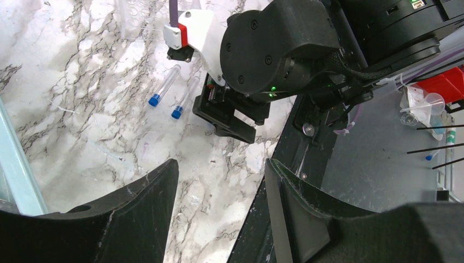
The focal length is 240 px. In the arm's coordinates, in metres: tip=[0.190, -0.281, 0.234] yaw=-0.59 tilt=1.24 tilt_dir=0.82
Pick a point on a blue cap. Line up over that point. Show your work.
Blue cap: at (155, 98)
Going straight down, the gripper lands at: (162, 194)
Error right in the picture ~ -0.026 m
Error up in the picture ~ 0.137 m
Picture right, in the arm's axes = (cos(yaw), sin(yaw)) = (cos(-0.59), sin(-0.59)) = (0.831, -0.556)
Picture up, in the arm's axes = (-sin(yaw), cos(yaw)) = (0.556, 0.831)
Move = error right * picture right + error up * picture up = -0.026 * (0.831, -0.556) + 0.137 * (0.556, 0.831) = (0.055, 0.128) m
Target = tip + move = (0.190, -0.281) + (0.055, 0.128) = (0.245, -0.153) m
Distance to move = sqrt(0.055**2 + 0.128**2) = 0.139 m
Lined up already (within 0.02 m)? 0.139 >= 0.02, so no
